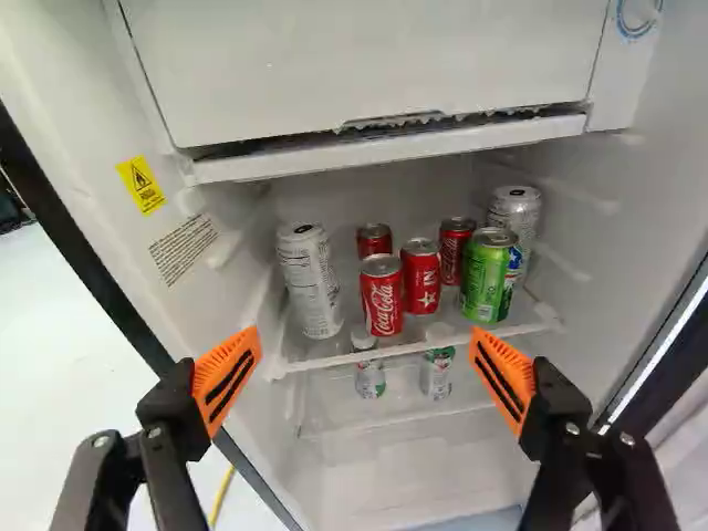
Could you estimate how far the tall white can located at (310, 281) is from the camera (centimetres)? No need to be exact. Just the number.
32

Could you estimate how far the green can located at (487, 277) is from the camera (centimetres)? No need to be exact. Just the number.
32

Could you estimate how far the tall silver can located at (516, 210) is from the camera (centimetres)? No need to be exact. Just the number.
33

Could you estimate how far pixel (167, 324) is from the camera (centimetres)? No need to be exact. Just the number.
18

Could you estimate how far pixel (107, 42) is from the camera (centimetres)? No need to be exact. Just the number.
15

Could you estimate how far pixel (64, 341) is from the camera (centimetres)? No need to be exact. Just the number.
104

